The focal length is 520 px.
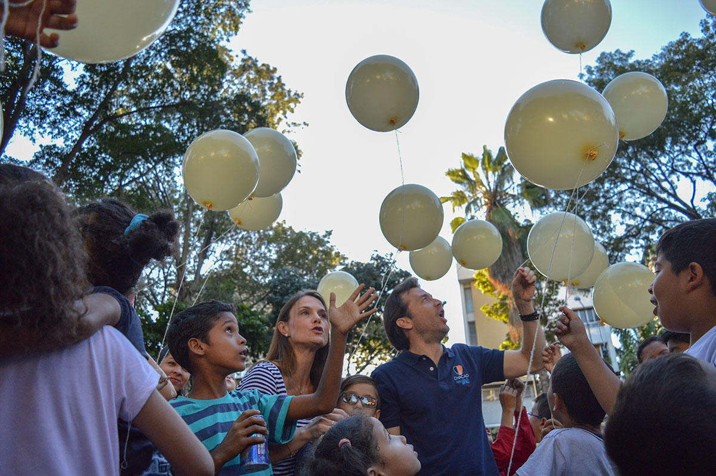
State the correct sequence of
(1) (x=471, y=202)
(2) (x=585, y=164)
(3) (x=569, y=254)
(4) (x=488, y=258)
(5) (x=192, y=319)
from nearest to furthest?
(5) (x=192, y=319)
(2) (x=585, y=164)
(3) (x=569, y=254)
(4) (x=488, y=258)
(1) (x=471, y=202)

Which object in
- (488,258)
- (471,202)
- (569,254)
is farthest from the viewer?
(471,202)

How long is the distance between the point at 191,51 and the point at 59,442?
12568mm

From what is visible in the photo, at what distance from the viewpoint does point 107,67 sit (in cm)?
1157

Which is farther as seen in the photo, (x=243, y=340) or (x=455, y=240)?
(x=455, y=240)

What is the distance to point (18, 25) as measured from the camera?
4.49 feet

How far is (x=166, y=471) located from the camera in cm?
176

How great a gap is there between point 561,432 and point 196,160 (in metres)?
2.97

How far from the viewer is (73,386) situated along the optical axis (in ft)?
3.99

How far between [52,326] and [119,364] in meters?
0.19

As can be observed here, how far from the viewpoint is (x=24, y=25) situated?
4.51 feet

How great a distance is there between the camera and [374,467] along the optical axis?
180 centimetres

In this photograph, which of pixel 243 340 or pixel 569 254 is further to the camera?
pixel 569 254

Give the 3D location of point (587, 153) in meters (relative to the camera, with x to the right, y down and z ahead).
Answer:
(1.27, -0.47, 2.88)

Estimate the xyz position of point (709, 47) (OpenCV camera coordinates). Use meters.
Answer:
(8.80, -4.77, 13.02)

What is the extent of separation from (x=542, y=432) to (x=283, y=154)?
290 cm

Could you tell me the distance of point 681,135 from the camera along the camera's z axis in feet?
43.3

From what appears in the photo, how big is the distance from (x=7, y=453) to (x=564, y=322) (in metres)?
1.94

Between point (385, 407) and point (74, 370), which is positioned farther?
point (385, 407)

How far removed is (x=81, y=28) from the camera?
6.87ft

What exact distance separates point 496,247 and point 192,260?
35.0ft

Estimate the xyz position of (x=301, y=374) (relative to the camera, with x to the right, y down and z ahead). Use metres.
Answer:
(-0.33, 0.80, 3.04)

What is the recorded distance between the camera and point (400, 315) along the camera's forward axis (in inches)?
130
